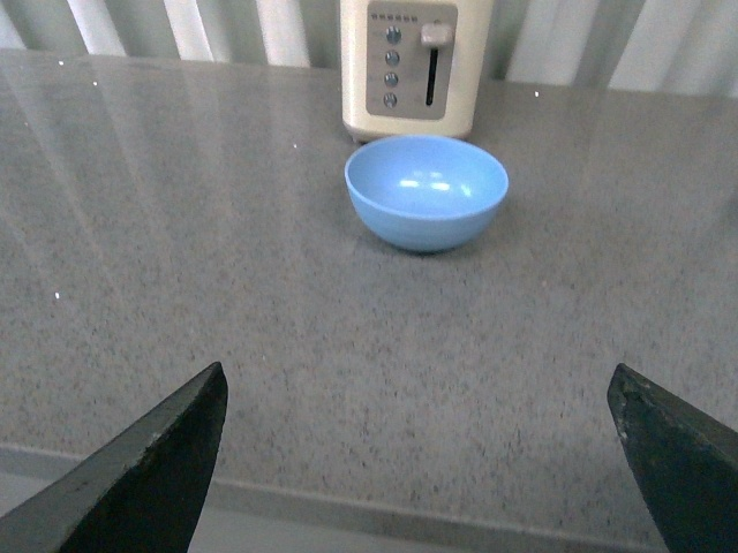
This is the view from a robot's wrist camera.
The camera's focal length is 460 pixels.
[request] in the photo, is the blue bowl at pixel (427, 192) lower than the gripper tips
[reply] No.
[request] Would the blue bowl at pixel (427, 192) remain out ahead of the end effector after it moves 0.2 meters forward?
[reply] Yes.
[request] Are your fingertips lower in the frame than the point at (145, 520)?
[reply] No.
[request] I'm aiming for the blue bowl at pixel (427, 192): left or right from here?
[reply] Right.
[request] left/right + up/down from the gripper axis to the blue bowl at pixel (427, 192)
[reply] 0.046 meters right and 0.073 meters down.
